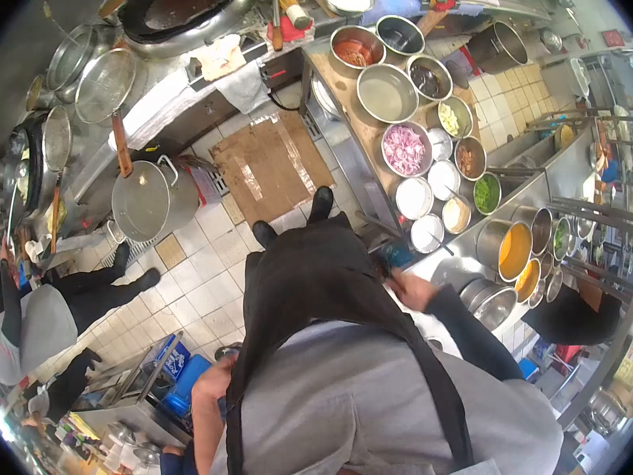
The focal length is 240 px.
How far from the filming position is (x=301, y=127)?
4.386 feet

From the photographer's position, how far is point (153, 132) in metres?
0.600

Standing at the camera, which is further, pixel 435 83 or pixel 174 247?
pixel 174 247

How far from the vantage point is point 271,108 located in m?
1.268

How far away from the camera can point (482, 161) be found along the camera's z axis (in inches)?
24.79

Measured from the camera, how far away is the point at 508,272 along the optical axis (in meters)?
0.688

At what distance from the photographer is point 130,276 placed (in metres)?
1.386

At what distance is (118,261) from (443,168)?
6.659ft

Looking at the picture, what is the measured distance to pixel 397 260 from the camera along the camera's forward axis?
1.007 metres

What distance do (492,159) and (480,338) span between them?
5.115 feet

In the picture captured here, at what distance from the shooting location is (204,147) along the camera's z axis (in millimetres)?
1273

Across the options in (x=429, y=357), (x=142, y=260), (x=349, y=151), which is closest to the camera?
(x=429, y=357)

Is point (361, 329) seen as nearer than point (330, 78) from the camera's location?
Yes

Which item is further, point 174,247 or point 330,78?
point 174,247

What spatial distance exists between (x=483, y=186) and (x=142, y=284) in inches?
81.30

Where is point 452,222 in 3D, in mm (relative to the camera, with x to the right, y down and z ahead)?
(447, -48, 712)

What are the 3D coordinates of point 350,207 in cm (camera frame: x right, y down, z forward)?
(20.4, -18.1, 144.1)

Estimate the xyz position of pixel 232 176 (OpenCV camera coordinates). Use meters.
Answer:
(-0.500, -0.359, 1.354)

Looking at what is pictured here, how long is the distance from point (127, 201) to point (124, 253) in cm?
86.7

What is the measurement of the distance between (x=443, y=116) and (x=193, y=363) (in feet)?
6.761

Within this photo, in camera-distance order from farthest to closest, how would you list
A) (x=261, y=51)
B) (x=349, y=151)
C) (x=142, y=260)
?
(x=142, y=260)
(x=349, y=151)
(x=261, y=51)

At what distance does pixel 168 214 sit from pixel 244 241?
2.309ft

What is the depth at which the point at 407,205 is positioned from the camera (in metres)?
0.643
